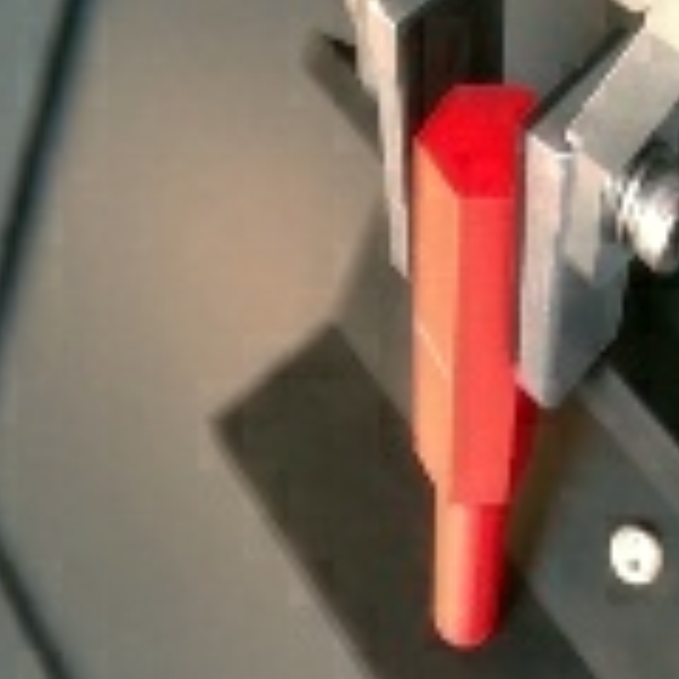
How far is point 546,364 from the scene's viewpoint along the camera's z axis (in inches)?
5.21

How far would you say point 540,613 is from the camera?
0.672 feet

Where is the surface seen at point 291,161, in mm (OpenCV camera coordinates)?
(-13, -39, 269)

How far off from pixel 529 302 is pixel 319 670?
0.162 meters

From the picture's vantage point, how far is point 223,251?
0.947 ft

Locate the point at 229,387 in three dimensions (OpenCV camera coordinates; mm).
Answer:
(-34, 12, 289)

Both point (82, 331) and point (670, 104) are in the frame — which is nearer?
point (670, 104)

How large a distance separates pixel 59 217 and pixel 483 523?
22.3cm

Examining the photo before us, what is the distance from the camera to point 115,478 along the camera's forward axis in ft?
1.085

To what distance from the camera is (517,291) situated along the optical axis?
0.137 metres

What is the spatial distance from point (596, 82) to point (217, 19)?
196mm

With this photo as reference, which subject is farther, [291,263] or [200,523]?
[200,523]

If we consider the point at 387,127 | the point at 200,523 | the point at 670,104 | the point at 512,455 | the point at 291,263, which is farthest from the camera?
the point at 200,523

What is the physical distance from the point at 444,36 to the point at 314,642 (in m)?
0.168

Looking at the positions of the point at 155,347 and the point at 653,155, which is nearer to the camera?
the point at 653,155

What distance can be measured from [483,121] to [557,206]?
28 millimetres

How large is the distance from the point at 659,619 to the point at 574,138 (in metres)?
0.110

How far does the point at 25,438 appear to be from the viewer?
0.369 meters

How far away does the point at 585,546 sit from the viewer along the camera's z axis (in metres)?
0.198

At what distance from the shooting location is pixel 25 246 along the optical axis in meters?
0.363

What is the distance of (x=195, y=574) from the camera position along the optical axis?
0.994 ft

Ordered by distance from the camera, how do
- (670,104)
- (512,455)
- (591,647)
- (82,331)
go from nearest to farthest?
(670,104), (512,455), (591,647), (82,331)

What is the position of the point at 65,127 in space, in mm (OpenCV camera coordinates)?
(-98, -57, 343)
